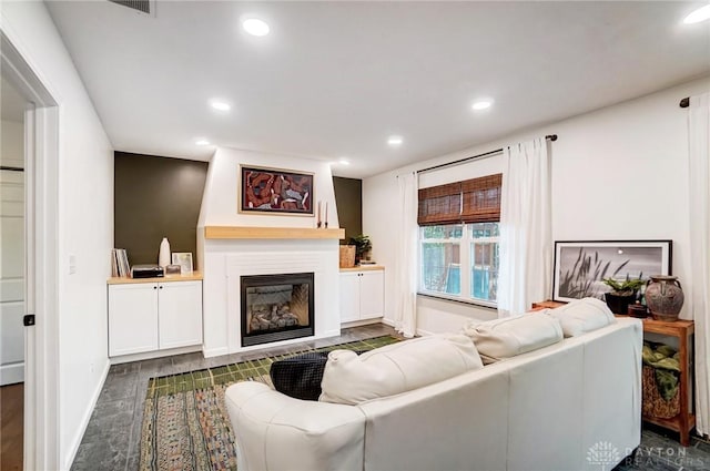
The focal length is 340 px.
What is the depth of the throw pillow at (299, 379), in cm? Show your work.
Edge pixels: (269, 374), (323, 374)
Actual size ≈ 20.6 cm
Size in pixels = 323 − 269 = 54 px
Distance = focal length × actual size ÷ size in pixels = 340 × 20.6 ÷ 54 = 129.7 cm
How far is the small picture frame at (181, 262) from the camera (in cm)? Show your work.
Edge pixels: (182, 252), (182, 275)
Actual size ≈ 30.1 cm
Size in pixels = 275 − 252 = 23 px
Distance = focal length × actual size ÷ size in pixels = 340 × 30.1 ÷ 23 = 445.0 cm
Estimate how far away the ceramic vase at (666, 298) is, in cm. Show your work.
Edge pixels: (664, 275), (664, 320)
Actual size ≈ 30.0 cm
Size in pixels = 320 − 275 = 45 px
Distance = focal length × actual size ÷ size in pixels = 340 × 30.0 ÷ 45 = 226.7 cm
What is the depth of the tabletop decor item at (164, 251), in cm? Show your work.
Edge pixels: (164, 237), (164, 269)
Actual size ≈ 40.1 cm
Size in pixels = 269 − 237 = 32 px
Distance = focal length × actual size ÷ size in pixels = 340 × 40.1 ÷ 32 = 426.1 cm
